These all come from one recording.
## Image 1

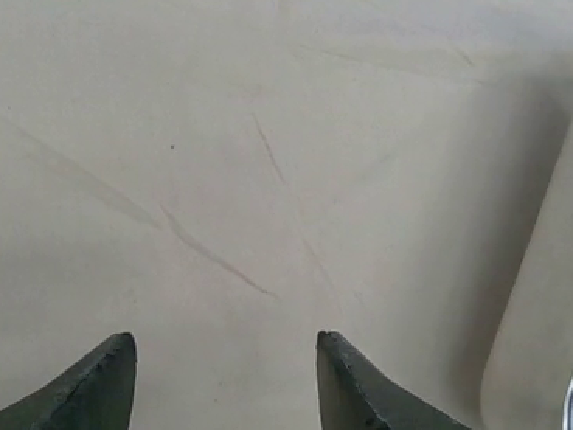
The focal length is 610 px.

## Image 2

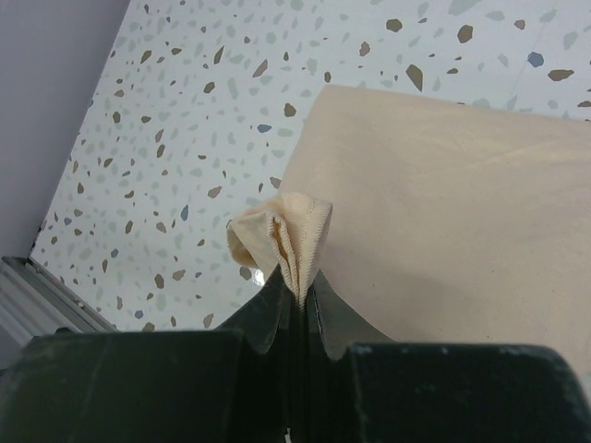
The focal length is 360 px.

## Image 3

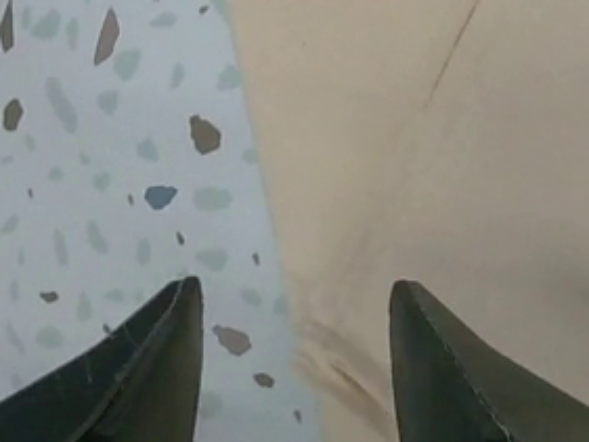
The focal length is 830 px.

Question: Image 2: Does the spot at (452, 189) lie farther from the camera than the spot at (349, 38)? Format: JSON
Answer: {"value": false}

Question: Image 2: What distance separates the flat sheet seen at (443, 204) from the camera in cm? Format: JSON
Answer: {"value_cm": 34.3}

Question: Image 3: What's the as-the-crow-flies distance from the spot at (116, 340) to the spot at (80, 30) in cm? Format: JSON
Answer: {"value_cm": 30.9}

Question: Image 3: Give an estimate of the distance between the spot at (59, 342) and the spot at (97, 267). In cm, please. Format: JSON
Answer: {"value_cm": 5.1}

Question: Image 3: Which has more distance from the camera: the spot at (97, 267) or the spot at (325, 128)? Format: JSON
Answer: {"value": "spot at (97, 267)"}

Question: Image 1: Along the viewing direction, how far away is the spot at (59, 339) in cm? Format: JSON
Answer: {"value_cm": 21.2}

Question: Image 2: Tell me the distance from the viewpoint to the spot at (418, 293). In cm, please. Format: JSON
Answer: {"value_cm": 34.5}

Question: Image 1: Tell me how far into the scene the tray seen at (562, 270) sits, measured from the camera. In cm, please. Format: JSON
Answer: {"value_cm": 25.8}

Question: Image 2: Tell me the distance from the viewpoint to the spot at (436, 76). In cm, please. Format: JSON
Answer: {"value_cm": 37.3}

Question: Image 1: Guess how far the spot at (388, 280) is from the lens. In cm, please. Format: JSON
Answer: {"value_cm": 29.0}

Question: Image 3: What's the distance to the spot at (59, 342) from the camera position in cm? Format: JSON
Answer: {"value_cm": 42.3}

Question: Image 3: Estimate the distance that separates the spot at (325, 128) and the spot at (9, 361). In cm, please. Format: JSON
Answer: {"value_cm": 25.2}

